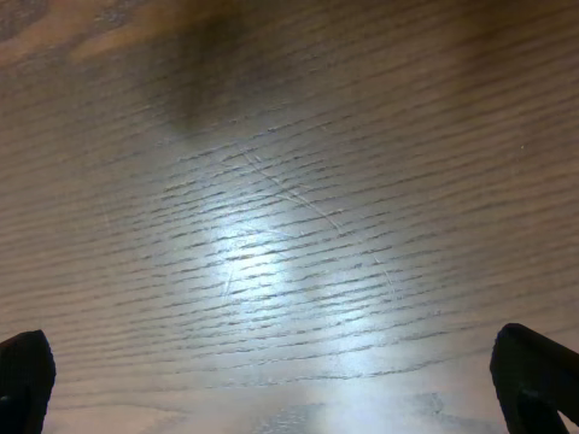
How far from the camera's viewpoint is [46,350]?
0.092 metres

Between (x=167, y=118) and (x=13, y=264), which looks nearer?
(x=167, y=118)

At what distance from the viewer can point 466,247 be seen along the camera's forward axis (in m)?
0.151

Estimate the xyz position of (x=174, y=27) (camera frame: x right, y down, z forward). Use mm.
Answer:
(-38, -63, 129)

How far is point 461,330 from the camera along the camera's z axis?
0.168 meters

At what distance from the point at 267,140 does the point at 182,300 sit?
8.6cm

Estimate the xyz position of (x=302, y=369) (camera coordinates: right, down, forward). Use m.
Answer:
(0.006, 0.073, 0.188)

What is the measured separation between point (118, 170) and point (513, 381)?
5.72 inches

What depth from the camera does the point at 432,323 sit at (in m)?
0.168

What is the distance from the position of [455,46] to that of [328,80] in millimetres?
40

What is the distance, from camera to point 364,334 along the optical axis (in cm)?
17.5

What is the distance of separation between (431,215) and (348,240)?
0.033 meters

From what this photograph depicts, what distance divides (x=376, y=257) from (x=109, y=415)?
18.1cm

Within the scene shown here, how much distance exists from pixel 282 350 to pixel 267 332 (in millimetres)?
13

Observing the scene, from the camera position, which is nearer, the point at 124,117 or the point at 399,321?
the point at 124,117

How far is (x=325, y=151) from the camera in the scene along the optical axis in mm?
141

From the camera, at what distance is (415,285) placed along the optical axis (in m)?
0.161

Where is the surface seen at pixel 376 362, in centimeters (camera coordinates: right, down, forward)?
(4.0, 6.7, 18.1)

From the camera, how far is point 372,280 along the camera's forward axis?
16.2cm

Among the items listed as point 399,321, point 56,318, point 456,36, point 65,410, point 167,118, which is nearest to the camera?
point 456,36

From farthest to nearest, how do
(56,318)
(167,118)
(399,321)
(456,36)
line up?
(56,318), (399,321), (167,118), (456,36)

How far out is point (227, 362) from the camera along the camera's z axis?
192 mm

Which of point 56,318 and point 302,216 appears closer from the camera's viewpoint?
point 302,216
